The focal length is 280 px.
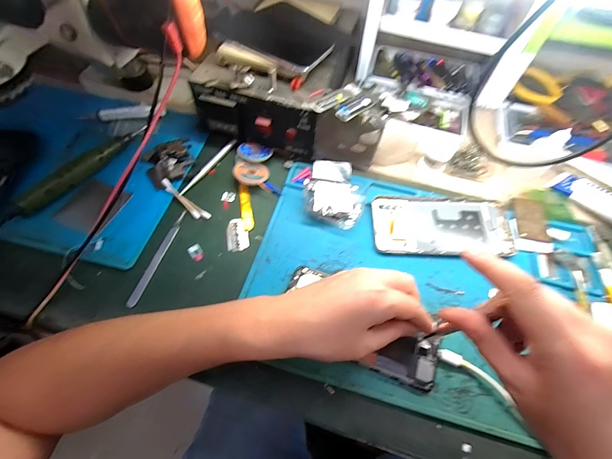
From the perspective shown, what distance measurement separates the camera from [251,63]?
33.7 centimetres

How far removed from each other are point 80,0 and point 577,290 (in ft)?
2.003

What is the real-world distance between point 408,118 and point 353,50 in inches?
5.55

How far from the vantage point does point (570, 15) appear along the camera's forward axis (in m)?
0.355

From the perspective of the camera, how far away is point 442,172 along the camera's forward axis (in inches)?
15.72

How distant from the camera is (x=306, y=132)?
1.171ft

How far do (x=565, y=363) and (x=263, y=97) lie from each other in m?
0.344

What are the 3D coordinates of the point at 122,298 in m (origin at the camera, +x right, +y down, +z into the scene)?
(-0.187, 0.070, 0.289)

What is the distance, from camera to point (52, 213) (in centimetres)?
34.2

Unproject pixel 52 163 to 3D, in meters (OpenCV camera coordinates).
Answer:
(-0.365, -0.094, 0.410)

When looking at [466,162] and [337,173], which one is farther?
[466,162]

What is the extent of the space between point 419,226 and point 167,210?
0.306m

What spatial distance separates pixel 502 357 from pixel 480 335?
0.017 metres

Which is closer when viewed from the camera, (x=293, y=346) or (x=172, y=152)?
(x=293, y=346)

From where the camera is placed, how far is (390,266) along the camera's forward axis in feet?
1.055

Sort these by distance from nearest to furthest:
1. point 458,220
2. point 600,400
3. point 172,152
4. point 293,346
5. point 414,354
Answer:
point 600,400, point 293,346, point 414,354, point 458,220, point 172,152

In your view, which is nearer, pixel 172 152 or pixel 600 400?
pixel 600 400

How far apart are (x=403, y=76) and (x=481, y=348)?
432 mm

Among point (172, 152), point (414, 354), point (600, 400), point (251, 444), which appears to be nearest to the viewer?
point (600, 400)

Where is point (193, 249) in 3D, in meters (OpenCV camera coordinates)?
(-0.129, 0.023, 0.324)

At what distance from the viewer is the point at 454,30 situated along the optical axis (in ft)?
1.362

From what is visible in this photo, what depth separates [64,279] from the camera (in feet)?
0.931

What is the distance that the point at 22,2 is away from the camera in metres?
0.225
